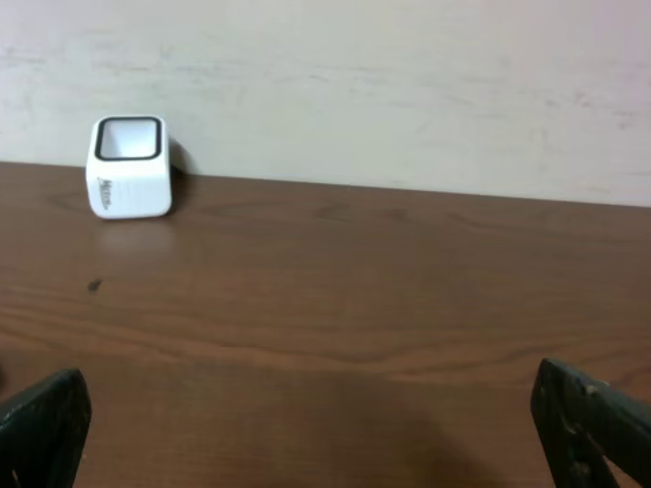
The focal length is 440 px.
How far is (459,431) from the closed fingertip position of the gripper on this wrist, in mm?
229

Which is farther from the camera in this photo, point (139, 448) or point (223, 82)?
point (223, 82)

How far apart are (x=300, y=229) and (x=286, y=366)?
8.12 inches

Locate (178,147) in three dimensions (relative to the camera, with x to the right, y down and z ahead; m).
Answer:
(-0.204, -0.134, 0.597)

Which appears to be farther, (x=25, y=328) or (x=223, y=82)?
(x=223, y=82)

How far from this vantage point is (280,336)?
0.348m

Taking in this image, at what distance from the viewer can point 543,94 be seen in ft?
1.812

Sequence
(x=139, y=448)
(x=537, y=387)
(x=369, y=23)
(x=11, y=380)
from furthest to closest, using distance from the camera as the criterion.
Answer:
1. (x=369, y=23)
2. (x=11, y=380)
3. (x=139, y=448)
4. (x=537, y=387)

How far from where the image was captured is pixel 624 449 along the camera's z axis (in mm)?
69

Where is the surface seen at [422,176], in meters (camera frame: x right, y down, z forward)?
(0.132, -0.092, 0.612)

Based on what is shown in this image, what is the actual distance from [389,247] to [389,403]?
20.8 centimetres

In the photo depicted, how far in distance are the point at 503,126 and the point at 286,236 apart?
12.57 inches

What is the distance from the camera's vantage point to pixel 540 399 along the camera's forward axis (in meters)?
0.091

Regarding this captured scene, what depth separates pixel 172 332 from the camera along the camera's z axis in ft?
1.122

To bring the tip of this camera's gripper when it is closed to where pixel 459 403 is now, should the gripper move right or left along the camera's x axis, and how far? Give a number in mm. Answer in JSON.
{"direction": "right", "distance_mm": 97}

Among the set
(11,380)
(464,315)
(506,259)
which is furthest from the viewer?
(506,259)

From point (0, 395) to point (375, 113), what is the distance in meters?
0.483

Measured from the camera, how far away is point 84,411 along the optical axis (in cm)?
9.4

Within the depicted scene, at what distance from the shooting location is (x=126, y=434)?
0.862ft

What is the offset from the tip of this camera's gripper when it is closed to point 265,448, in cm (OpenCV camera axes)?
(-3.1, 8.9, 16.9)

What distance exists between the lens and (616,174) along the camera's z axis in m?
0.603

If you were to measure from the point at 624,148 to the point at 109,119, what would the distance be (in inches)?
25.54

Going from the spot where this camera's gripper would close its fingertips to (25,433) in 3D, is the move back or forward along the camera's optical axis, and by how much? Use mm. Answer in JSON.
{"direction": "back", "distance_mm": 20}

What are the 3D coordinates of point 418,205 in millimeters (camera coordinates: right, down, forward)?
(120, -50, 578)

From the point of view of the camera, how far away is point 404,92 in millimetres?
554

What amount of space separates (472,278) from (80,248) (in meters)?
0.393

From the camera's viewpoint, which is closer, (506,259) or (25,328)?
(25,328)
